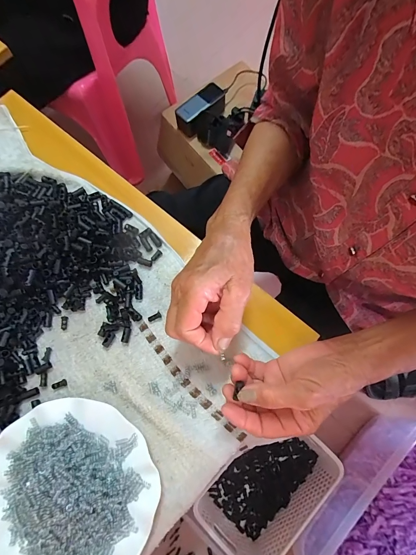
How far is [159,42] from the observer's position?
2.954 feet

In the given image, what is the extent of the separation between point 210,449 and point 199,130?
28.83 inches

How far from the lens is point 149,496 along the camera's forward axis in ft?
0.928

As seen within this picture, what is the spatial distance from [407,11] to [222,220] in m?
0.187

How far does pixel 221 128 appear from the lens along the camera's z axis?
741 millimetres

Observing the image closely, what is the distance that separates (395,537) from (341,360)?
63.3cm

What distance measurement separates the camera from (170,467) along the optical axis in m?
0.308

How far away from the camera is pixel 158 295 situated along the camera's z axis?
36.6 cm

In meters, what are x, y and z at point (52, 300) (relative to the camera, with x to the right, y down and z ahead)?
(-0.195, 0.031, 0.364)

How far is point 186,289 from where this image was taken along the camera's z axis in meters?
0.258

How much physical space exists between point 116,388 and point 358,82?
0.374 m

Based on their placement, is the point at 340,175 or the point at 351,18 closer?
the point at 351,18

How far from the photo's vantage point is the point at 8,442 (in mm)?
303

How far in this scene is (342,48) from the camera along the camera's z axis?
0.236m

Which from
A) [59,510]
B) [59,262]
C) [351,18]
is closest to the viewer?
[351,18]

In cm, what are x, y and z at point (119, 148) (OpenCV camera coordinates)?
(-27.0, -38.9, 92.5)

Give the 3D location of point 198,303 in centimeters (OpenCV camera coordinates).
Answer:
(-0.9, 2.4, 26.2)

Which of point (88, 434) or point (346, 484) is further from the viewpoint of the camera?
point (346, 484)

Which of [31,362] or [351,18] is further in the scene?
[31,362]

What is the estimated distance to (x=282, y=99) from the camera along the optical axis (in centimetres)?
34.5

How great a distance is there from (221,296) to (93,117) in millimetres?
776

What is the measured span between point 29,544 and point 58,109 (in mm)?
874

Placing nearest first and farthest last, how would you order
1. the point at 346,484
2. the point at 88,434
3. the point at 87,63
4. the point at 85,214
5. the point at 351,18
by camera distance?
the point at 351,18, the point at 88,434, the point at 85,214, the point at 346,484, the point at 87,63
